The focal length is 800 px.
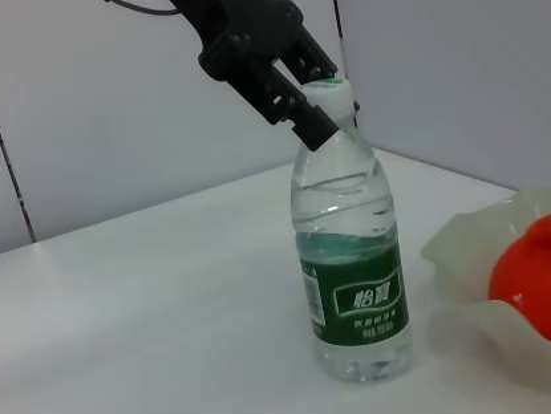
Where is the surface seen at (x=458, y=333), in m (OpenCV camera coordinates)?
(0.120, 0.083, 0.529)

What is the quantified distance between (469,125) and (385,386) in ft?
1.244

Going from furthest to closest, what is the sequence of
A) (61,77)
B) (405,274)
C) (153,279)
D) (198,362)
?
(61,77) > (153,279) > (405,274) > (198,362)

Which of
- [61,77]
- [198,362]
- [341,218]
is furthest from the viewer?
[61,77]

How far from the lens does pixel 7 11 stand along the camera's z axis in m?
0.827

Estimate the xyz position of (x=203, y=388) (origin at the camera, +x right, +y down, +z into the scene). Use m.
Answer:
(-0.047, 0.119, 0.524)

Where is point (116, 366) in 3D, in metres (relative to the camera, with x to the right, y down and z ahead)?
(-0.115, 0.116, 0.575)

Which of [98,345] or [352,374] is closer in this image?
[352,374]

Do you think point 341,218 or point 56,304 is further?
point 56,304

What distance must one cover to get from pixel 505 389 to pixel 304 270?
5.25 inches

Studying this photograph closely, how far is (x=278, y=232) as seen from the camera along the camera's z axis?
0.774 m

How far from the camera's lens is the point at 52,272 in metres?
0.789

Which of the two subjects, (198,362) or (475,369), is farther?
(198,362)

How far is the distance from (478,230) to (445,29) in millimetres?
293

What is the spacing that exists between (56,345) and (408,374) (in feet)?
0.942

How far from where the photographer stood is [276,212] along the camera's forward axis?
829 millimetres

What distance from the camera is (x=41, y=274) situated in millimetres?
791

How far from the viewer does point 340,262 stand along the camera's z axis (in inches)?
18.22

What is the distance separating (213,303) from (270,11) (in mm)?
282

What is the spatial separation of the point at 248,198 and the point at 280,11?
463 mm

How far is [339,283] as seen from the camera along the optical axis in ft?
1.535

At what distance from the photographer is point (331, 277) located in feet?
1.538

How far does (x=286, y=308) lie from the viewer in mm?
613
